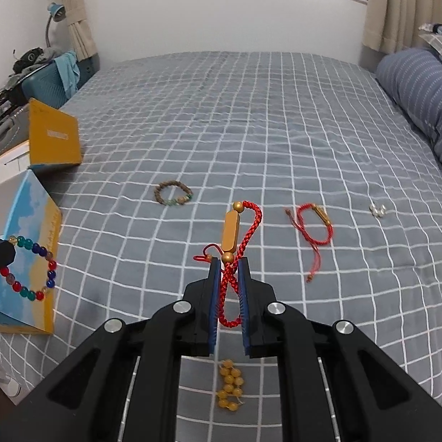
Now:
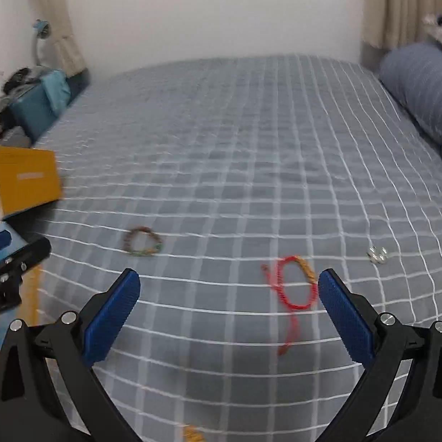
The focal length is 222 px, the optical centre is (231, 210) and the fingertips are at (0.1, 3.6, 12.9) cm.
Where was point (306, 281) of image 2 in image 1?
[323, 223]
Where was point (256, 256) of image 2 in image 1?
[279, 203]
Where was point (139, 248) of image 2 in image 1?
[170, 198]
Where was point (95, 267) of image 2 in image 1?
[124, 216]
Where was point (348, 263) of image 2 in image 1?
[354, 213]
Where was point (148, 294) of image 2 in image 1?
[183, 234]
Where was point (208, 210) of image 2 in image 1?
[231, 169]
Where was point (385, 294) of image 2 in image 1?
[387, 240]
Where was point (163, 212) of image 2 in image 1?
[188, 170]
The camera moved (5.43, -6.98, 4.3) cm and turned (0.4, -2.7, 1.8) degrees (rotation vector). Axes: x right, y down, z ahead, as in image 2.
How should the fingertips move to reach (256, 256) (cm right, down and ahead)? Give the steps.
In image 1: (279, 203)
Lens distortion: small
With the camera's turn undone = (279, 203) rotated by (-0.4, 2.7, -1.8) degrees = (290, 203)
Disparity in y = 203 − 256 = -53 px
Pixels from centre = 203 − 210 = -7 px
Depth = (focal length × move down − pixels from centre × move ahead) / disparity = (222 × (-6.98) − (-7) × 4.3) / (-53) = (-1549.56 − (-30.1)) / (-53) = -1519.46 / (-53) = 28.7 cm
Right of the camera ≈ 3.4 cm
Down from the camera ≈ 6.0 cm
From the fingertips = (right, down, depth) − fingertips = (3.4, 6.0, 28.7) − (0.1, 3.6, 12.9) = (3.3, 2.4, 15.8) cm
Would the fingertips close on that exact spot? no
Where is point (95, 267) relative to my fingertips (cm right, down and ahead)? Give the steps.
In image 1: (124, 216)
Lens distortion: too large to triangulate
Depth by eye ≈ 28.5 cm
Right of the camera ≈ -20.9 cm
Down from the camera ≈ 8.8 cm
From the fingertips = (right, down, depth) − fingertips = (-20.9, 8.8, 28.5) − (0.1, 3.6, 12.9) = (-21.0, 5.2, 15.6) cm
Would the fingertips close on that exact spot? no
